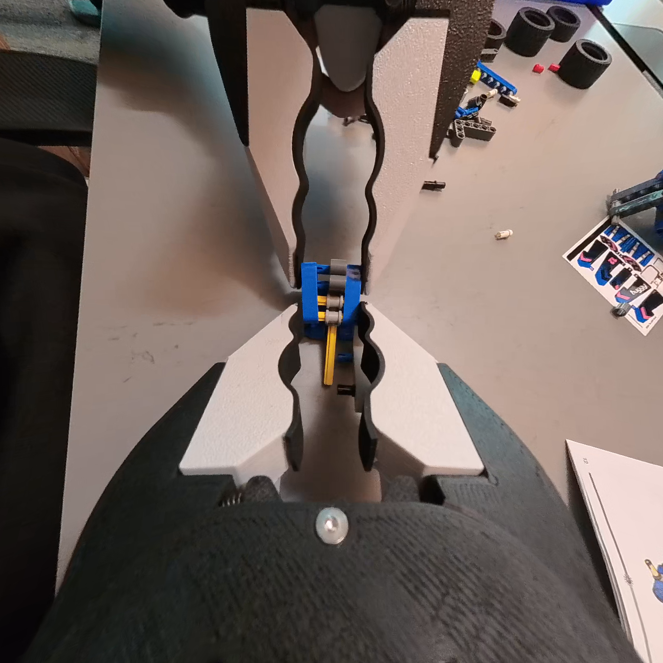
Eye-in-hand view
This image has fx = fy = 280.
Prompt: Estimate the camera's range to pixel x=502, y=116. Give it in centimetres.
Response: 26.5 cm

Prompt: Guess how far pixel x=63, y=286 is from the lens. Give it in centimetres.
Response: 15.1 cm

Prompt: camera to pixel x=383, y=9 distance pls
Give it in centimetres.
Response: 9.7 cm

Prompt: closer to camera: pixel x=217, y=289 or pixel x=281, y=24?
Response: pixel x=281, y=24

Prompt: How far apart, point to point, are pixel x=217, y=289 and pixel x=281, y=24 (centimetres)?
Response: 11.6 cm

Prompt: I want to know how far pixel x=361, y=161 is from the camera. Give it in centimetres.
Response: 21.6 cm

Prompt: What's the depth to pixel x=218, y=634 (centimetres)?
Response: 3.8 cm

Prompt: Give me the direct distance from pixel x=218, y=634 to pixel x=502, y=116. Give it in centimetres.
Response: 37.9 cm

